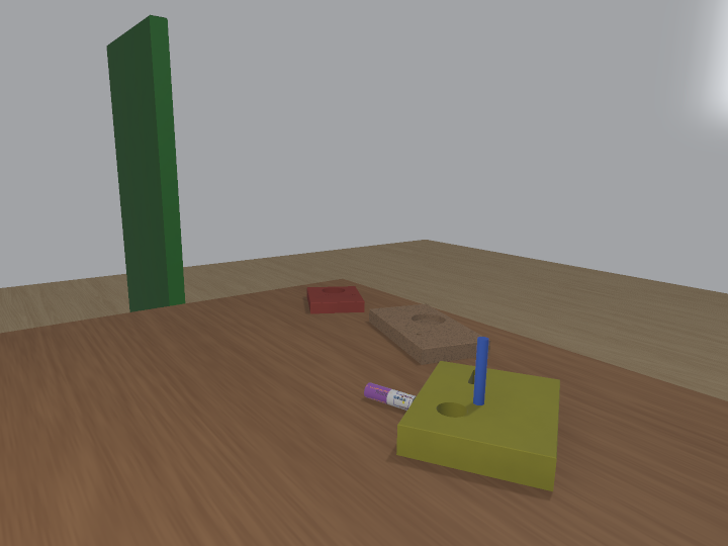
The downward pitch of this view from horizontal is 12°.
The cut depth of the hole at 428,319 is 0.3 in.
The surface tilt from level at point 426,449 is 90°.
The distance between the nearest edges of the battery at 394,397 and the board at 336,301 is 10.5 in.
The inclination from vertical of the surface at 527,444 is 90°.
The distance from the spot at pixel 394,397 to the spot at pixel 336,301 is 11.9 in.
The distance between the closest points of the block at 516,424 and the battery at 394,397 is 0.2 in.
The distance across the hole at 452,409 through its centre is 1.0 in.
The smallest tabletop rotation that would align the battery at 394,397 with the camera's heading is 56°.
